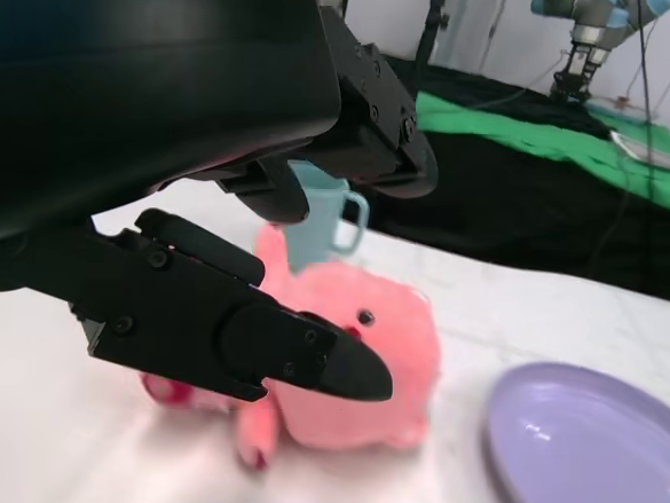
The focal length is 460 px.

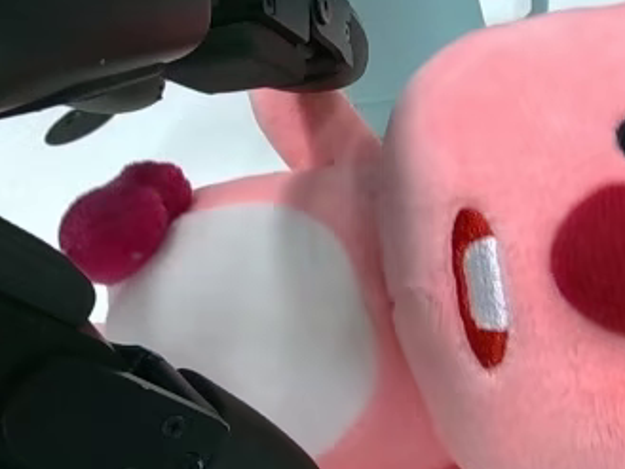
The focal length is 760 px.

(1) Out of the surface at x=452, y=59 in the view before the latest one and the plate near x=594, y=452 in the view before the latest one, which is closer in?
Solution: plate near x=594, y=452 in the view before the latest one
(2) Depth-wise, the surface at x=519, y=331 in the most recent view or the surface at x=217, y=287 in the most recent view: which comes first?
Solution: surface at x=519, y=331 in the most recent view
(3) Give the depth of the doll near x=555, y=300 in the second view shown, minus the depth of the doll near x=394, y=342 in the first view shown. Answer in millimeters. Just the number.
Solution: -146
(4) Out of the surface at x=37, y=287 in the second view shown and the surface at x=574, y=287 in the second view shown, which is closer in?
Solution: surface at x=37, y=287 in the second view shown
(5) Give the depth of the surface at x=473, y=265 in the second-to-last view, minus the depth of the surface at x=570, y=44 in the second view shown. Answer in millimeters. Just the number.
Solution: 442
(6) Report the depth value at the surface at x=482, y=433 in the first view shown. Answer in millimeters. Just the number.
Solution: 341
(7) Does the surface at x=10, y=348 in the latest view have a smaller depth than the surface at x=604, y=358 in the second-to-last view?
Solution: yes
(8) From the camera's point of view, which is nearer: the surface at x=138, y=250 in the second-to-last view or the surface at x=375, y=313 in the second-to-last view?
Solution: surface at x=138, y=250 in the second-to-last view
